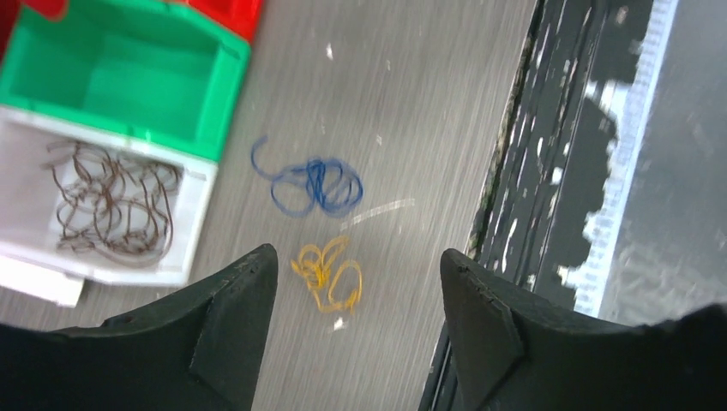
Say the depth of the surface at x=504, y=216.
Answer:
37.2 centimetres
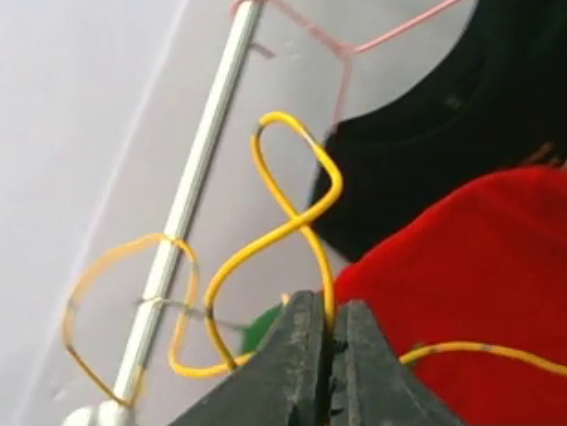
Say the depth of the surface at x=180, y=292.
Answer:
61.7 centimetres
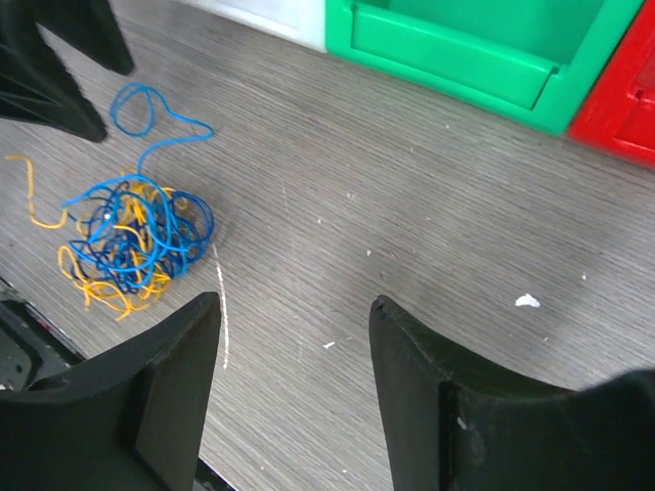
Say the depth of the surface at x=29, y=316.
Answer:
34.9 centimetres
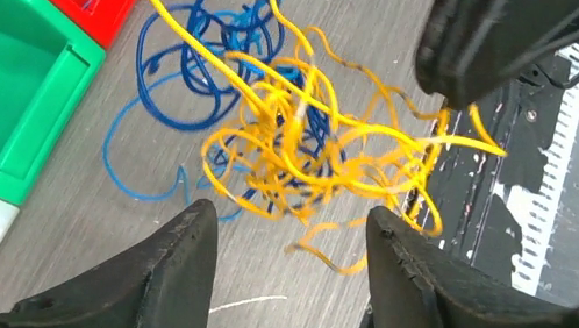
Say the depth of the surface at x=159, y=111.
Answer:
38.8 centimetres
